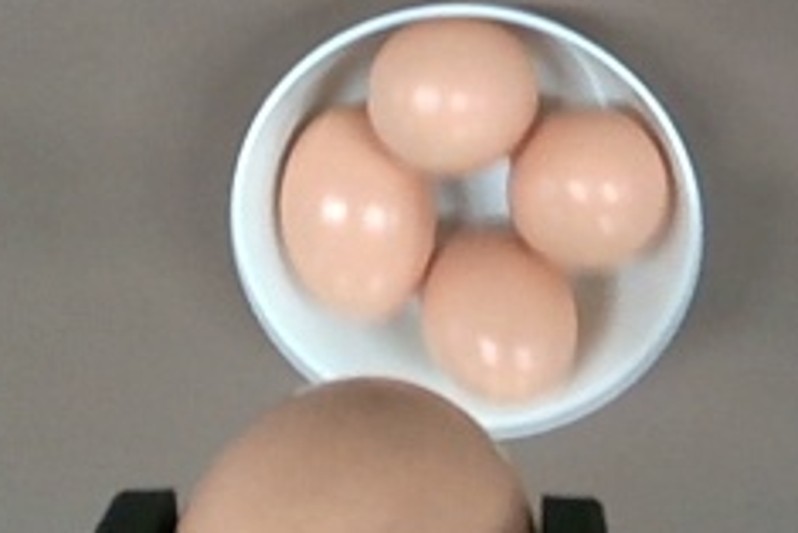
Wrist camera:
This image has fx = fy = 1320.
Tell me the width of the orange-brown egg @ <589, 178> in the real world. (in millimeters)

roughly 40 millimeters

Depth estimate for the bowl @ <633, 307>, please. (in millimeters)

It's 348 millimeters away.

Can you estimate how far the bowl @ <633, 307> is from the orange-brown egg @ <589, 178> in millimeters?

They're about 44 millimeters apart.

